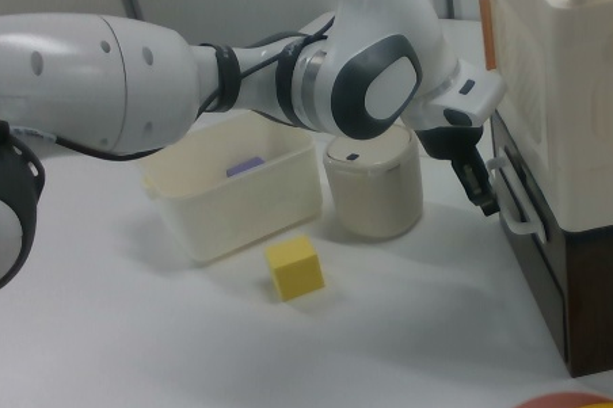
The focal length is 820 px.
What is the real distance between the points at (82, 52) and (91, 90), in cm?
2.8
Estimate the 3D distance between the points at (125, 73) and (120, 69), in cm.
0.5
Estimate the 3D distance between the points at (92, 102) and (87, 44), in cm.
4.3
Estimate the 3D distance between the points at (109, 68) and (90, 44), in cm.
2.2
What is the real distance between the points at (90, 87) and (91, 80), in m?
0.005
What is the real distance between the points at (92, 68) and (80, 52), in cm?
1.4
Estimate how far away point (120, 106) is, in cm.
61.0
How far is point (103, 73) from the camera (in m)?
0.598
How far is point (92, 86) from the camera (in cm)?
59.3
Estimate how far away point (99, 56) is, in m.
0.599
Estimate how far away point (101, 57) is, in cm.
59.9
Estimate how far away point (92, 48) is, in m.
0.598
